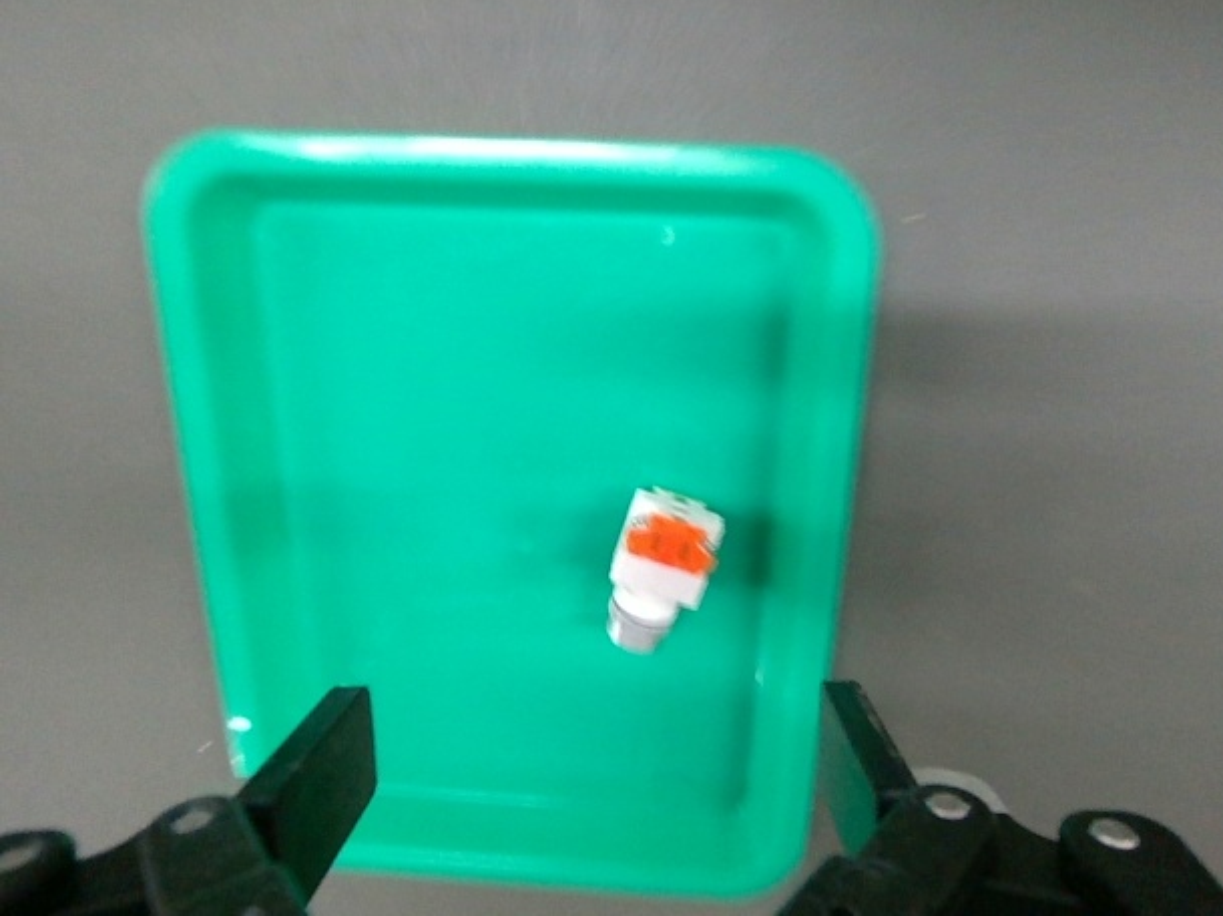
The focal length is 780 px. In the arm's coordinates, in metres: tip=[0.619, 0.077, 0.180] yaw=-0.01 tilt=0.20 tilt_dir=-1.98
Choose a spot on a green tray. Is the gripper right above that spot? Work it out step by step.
Green tray: pixel (438, 344)
Going straight down, the gripper lands at: (655, 477)
Error right in the picture ≈ -0.090 m
Error up in the picture ≈ 0.058 m
Picture right, in the arm's axes = (cos(yaw), sin(yaw)) = (cos(-0.01), sin(-0.01)) = (1.000, -0.010)
Picture up, in the arm's axes = (-sin(yaw), cos(yaw)) = (0.010, 1.000)
Move = error right × picture right + error up × picture up = -0.090 × (1.000, -0.010) + 0.058 × (0.010, 1.000) = (-0.089, 0.059) m
New position = tip + move = (0.619, 0.077) + (-0.089, 0.059) = (0.530, 0.136) m
Length of the move = √((-0.089)² + 0.059²) = 0.107 m
Lined up (within 0.02 m)? 0.107 ≥ 0.02, so no
